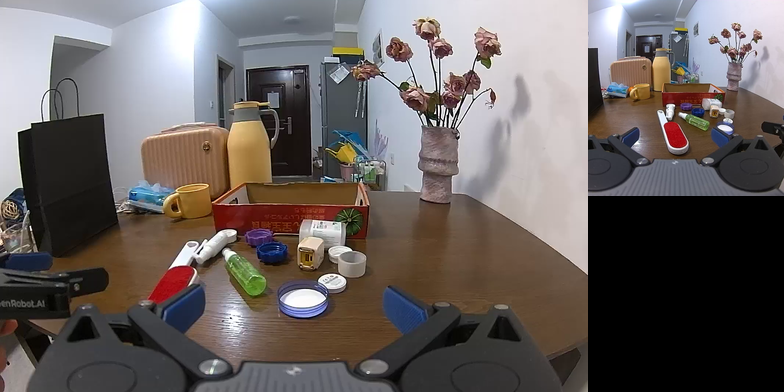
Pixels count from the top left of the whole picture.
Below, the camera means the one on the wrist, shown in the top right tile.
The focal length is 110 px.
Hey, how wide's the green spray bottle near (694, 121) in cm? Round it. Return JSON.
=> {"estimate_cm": 3}
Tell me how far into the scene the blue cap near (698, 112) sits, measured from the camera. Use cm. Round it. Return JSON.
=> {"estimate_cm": 47}
